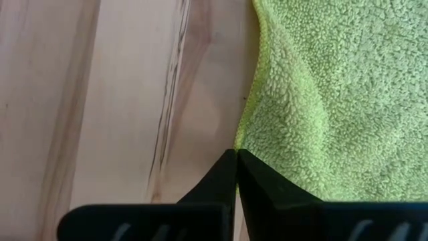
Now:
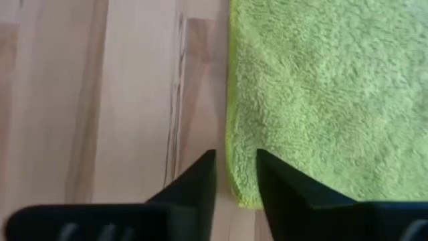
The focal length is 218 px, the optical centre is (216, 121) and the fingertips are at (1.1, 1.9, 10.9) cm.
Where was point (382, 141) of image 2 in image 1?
[390, 157]
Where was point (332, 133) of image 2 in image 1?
[343, 144]
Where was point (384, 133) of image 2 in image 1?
[394, 149]
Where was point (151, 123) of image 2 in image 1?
[141, 105]
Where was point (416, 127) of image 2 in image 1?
[426, 145]
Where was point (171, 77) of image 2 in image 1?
[168, 55]
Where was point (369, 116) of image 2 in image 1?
[382, 129]
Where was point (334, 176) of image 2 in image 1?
[342, 189]
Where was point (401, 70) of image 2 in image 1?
[420, 83]
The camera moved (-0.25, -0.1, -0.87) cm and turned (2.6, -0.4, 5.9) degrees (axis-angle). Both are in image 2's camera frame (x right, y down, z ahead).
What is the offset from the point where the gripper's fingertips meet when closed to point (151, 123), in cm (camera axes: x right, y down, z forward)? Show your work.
Same point in image 1: (141, 105)
Lens distortion: small
With the camera's turn undone = (141, 105) rotated by (-2.6, 0.4, -5.9) degrees = (142, 123)
Shift in x = 142 - 151 = -9 px, too small to triangulate
Depth ~ 11.7 cm
Right of the camera = (x - centre x) * depth / focal length = (151 - 216) * 11.7 / 218 = -3.5 cm
Down from the camera = (y - centre y) * depth / focal length = (123 - 121) * 11.7 / 218 = 0.1 cm
Offset = (right, down, depth) - fingertips = (-3.5, 0.1, 11.7) - (1.1, 1.9, 10.9) = (-4.6, -1.8, 0.8) cm
If I closed now, would that point be between the fingertips? maybe
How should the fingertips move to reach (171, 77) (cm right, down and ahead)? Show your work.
Same point in image 1: (168, 55)
Lens distortion: small
With the camera's turn undone = (168, 55) rotated by (-2.6, 0.4, -5.9) degrees = (164, 71)
Shift in x = 164 - 171 = -7 px, too small to triangulate
Depth ~ 12.0 cm
Right of the camera = (x - centre x) * depth / focal length = (171 - 216) * 12.0 / 218 = -2.5 cm
Down from the camera = (y - centre y) * depth / focal length = (77 - 121) * 12.0 / 218 = -2.4 cm
Offset = (right, down, depth) - fingertips = (-2.5, -2.4, 12.0) - (1.1, 1.9, 10.9) = (-3.6, -4.3, 1.1) cm
If I closed now, would that point be between the fingertips? no
